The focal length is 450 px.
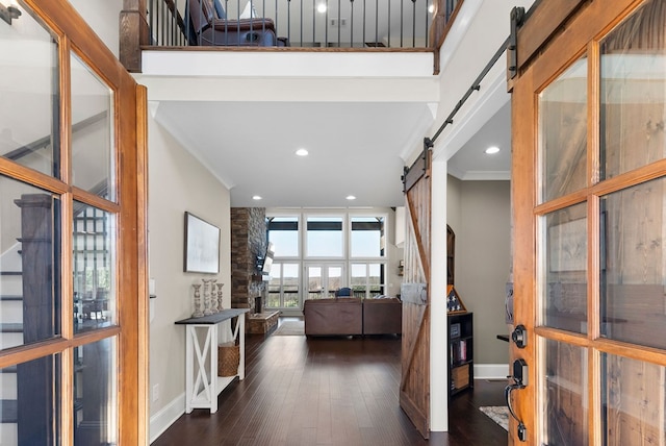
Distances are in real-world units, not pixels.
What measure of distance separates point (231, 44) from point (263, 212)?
8808 mm

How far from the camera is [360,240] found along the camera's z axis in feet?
45.8

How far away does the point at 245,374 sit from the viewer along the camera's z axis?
5621mm

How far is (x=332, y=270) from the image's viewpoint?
13.8 m

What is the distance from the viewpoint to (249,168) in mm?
5371

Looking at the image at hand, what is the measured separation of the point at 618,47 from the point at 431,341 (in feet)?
9.02

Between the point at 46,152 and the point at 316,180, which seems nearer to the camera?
the point at 46,152

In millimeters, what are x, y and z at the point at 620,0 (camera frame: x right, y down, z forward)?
(663, -512, 1029)

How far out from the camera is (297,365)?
6176 mm

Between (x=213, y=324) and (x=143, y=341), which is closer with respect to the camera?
(x=143, y=341)

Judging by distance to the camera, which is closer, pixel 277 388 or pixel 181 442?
pixel 181 442

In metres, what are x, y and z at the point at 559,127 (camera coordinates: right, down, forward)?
(0.69, -0.29, 1.36)

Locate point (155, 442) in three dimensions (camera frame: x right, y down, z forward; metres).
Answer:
(-1.34, 1.66, 3.38)

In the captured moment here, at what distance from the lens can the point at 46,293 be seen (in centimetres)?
106

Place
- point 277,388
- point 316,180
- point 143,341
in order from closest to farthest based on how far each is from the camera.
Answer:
1. point 143,341
2. point 277,388
3. point 316,180

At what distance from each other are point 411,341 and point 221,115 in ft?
8.43

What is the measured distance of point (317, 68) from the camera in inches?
130

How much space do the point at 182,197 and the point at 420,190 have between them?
222 centimetres

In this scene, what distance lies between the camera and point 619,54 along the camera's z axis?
107cm

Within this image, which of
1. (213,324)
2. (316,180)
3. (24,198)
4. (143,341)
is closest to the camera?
(24,198)

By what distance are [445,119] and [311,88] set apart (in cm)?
101

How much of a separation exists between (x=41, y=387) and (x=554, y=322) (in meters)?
1.38

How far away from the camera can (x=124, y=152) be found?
1.42 metres
